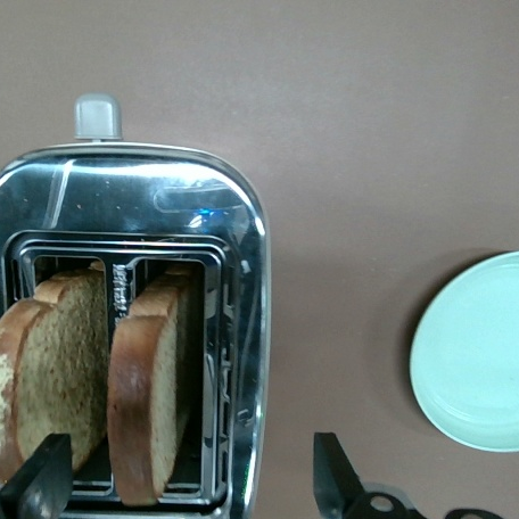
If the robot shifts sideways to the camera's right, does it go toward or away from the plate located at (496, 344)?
Toward

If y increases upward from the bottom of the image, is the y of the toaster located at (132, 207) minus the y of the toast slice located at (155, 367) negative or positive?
Positive

